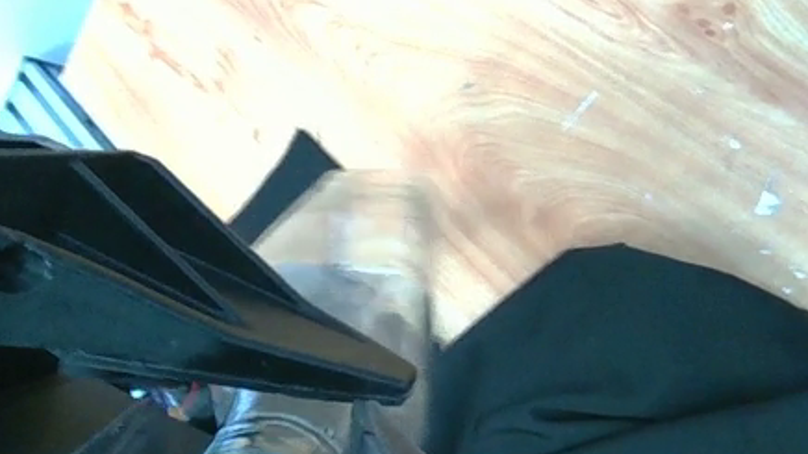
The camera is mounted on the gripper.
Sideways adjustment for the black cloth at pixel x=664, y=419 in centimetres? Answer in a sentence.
To be in line with the black cloth at pixel x=664, y=419, the fingertips should slide 15.7 centimetres to the right.
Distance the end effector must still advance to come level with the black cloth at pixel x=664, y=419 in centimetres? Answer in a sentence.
Measured along the approach axis, the fingertips are short of the black cloth at pixel x=664, y=419 by 9.4 centimetres.
